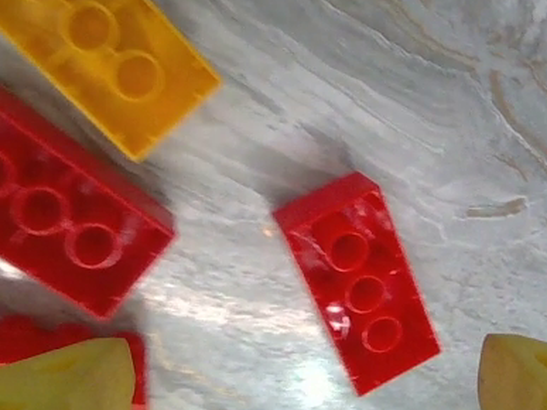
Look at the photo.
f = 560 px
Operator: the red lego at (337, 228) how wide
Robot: approx. 0.031 metres
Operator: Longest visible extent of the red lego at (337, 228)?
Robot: approx. 0.066 metres
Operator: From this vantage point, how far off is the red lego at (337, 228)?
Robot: approx. 0.164 metres
